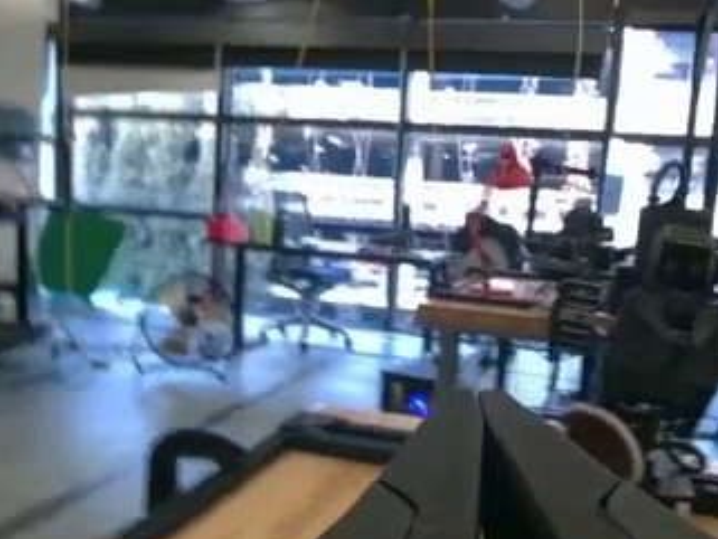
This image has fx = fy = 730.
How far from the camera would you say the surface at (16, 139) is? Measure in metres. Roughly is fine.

Relative to the camera, the surface at (16, 139) sits at a depth of 4.3 m.

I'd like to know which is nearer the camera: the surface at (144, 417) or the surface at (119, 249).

Of the surface at (144, 417) and the surface at (119, 249), nearest the camera position is the surface at (144, 417).

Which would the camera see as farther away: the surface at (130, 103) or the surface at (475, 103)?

In terms of distance to the camera, between the surface at (130, 103) and the surface at (475, 103) the larger belongs to the surface at (130, 103).

